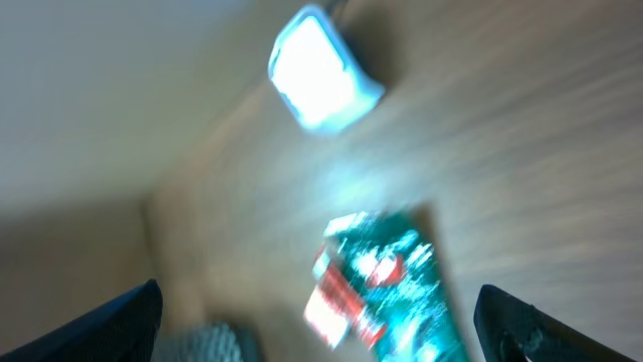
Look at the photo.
The camera's distance to pixel column 180, row 325 comes out to 35 inches.
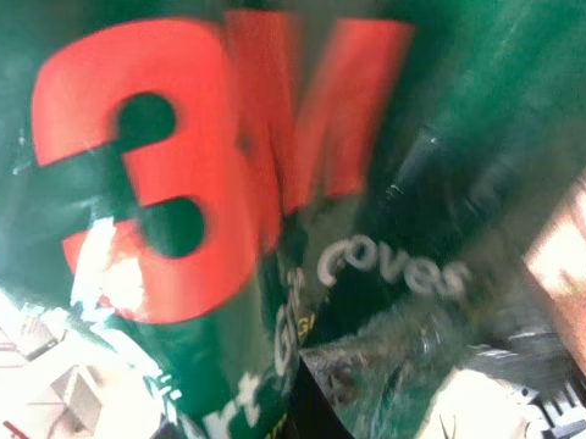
The camera's distance to pixel column 557, row 409 comes out to 15 inches.
